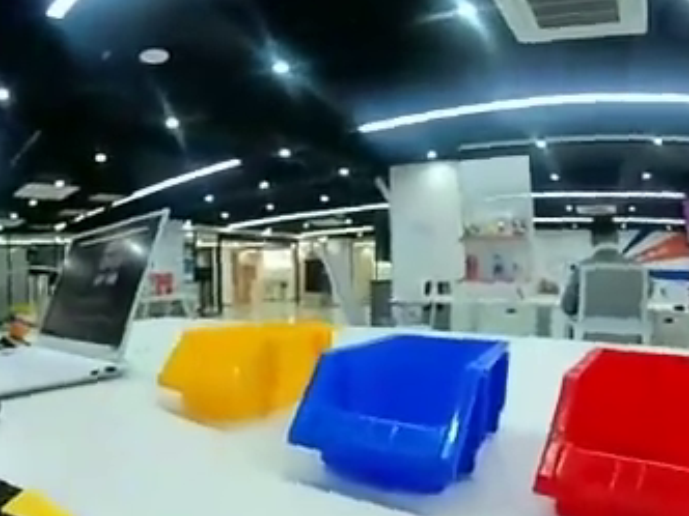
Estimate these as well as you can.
<question>Please identify which of point x=231, y=83 and point x=353, y=170 is nearest the camera.</question>
<answer>It looks like point x=231, y=83 is nearer.</answer>
<question>From this vantage point, how far off is point x=61, y=231? Give it in m. A rough figure will do.</question>
<answer>Point x=61, y=231 sits about 4.8 m away.</answer>
<question>how far away is point x=69, y=210 from the camera in this shot
Give it in m. A rough figure will do.</question>
<answer>4.9 m, roughly.</answer>
